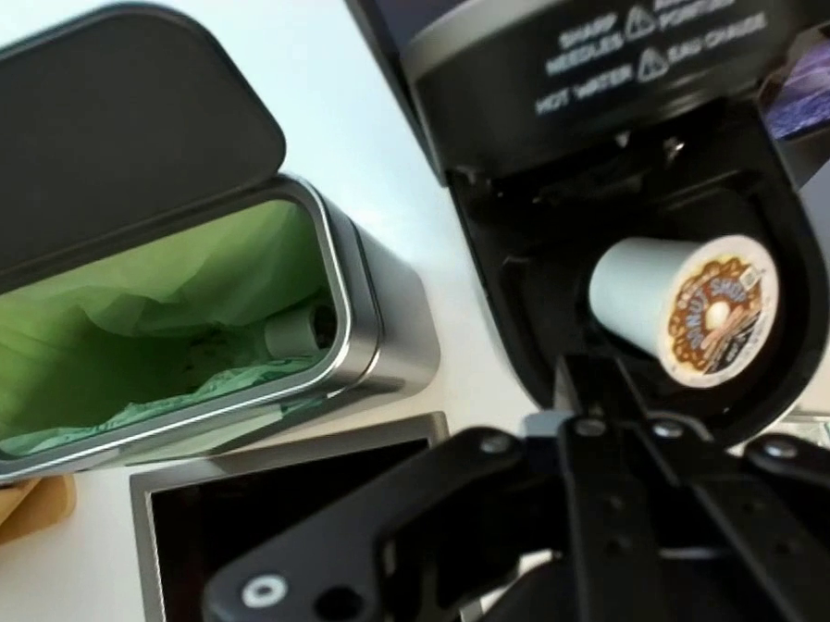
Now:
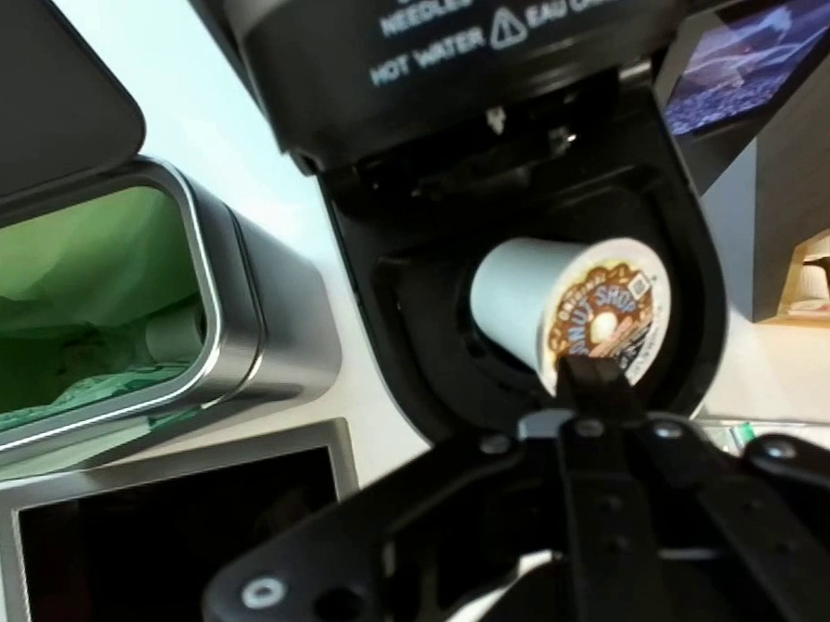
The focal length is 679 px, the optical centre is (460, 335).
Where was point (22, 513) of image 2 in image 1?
[154, 495]
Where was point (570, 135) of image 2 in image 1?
[678, 144]
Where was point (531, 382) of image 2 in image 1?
[648, 367]
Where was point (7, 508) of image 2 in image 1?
[142, 490]
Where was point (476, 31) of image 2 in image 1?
[626, 68]
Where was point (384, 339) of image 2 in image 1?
[509, 330]
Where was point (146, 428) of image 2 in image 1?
[279, 414]
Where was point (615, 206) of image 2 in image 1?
[720, 206]
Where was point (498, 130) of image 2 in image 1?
[622, 144]
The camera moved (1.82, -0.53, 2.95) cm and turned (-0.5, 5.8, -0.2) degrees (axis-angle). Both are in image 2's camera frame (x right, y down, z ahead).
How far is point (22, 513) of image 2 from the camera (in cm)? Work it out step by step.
Match in image 1: (154, 495)
Lens distortion: small
With the camera's turn undone = (154, 495) rotated by (0.5, -5.8, 0.2) degrees = (67, 496)
Parallax in x = 67 - 22 = 45 px
Pixels from centre = 67 - 460 = -393 px
Depth = (focal length · move right - pixels from centre · move ahead) / parallax = (679 · 1.82 - (-393) · 2.95) / 45 = (1235.78 - (-1159.35)) / 45 = 2395.13 / 45 = 53.2 cm
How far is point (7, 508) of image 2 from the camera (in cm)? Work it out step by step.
Match in image 1: (142, 490)
Lens distortion: small
With the camera's turn undone = (142, 490) rotated by (0.5, -5.8, 0.2) degrees = (54, 491)
Parallax in x = 54 - 7 = 47 px
Pixels from centre = 54 - 460 = -406 px
Depth = (focal length · move right - pixels from centre · move ahead) / parallax = (679 · 1.82 - (-406) · 2.95) / 47 = (1235.78 - (-1197.7)) / 47 = 2433.48 / 47 = 51.8 cm
